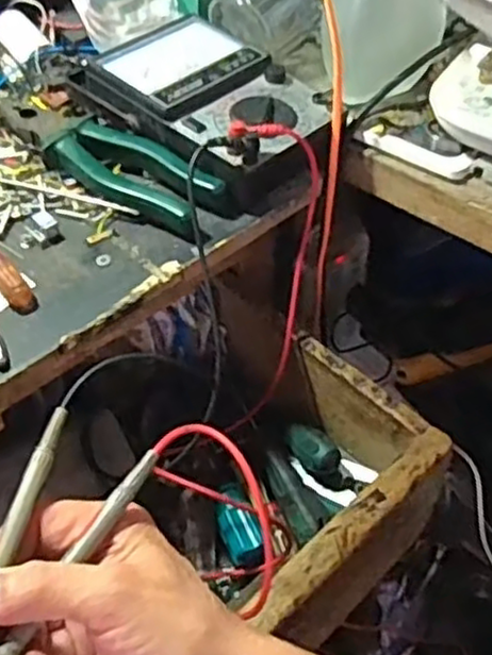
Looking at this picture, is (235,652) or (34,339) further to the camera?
(34,339)

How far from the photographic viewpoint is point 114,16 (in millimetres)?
617

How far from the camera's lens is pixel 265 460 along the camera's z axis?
0.556 meters

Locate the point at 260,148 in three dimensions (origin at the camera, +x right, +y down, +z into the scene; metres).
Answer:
(0.009, -0.116, 0.475)

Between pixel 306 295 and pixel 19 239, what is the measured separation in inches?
9.21

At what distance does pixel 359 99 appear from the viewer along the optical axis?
0.551 metres

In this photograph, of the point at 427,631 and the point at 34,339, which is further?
the point at 427,631

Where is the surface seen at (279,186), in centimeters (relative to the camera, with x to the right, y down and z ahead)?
(2.2, -9.4, 49.3)

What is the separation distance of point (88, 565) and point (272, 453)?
0.222 metres

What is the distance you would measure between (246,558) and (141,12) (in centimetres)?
44.1

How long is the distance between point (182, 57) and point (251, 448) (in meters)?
0.293

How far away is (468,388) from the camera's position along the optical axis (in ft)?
2.709

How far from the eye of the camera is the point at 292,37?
0.636 m

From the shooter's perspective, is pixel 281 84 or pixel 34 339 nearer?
pixel 34 339

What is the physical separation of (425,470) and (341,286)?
21.8cm

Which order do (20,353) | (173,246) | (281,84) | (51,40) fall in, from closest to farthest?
1. (20,353)
2. (173,246)
3. (281,84)
4. (51,40)

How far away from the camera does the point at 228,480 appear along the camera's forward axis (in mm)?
548

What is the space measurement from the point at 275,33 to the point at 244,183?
228 millimetres

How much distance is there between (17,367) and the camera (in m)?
0.411

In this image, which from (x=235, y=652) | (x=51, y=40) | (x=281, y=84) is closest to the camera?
(x=235, y=652)

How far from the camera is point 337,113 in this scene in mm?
506

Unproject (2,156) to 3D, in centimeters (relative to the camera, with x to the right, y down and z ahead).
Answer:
(-17.9, -12.6, 53.4)

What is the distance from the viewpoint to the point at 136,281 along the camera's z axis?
454mm
